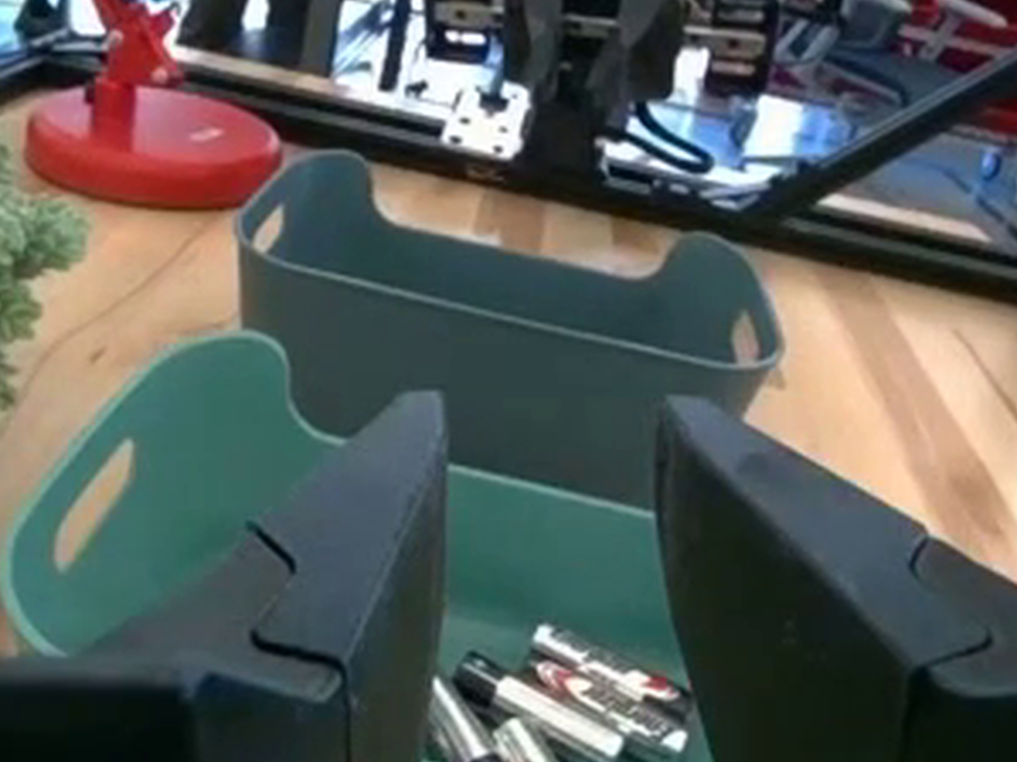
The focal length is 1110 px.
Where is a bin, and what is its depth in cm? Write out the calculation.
Position in the image: (559, 348)
Edges: (239, 271), (756, 390)
Apparent span = sqrt((756 - 239)**2 + (390 - 271)**2) = 531 px
Actual span ~ 18.6 cm
Distance = focal length * actual span / apparent span = 1110 * 18.6 / 531 = 38.9 cm
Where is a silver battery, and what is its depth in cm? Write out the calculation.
Position in the image: (590, 743)
Edges: (461, 664), (616, 761)
Apparent span = sqrt((616 - 461)**2 + (761 - 664)**2) = 183 px
Actual span ~ 4.8 cm
Distance = focal length * actual span / apparent span = 1110 * 4.8 / 183 = 29.1 cm
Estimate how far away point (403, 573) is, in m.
0.073
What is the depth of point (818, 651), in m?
0.070
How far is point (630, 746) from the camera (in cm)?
29.7
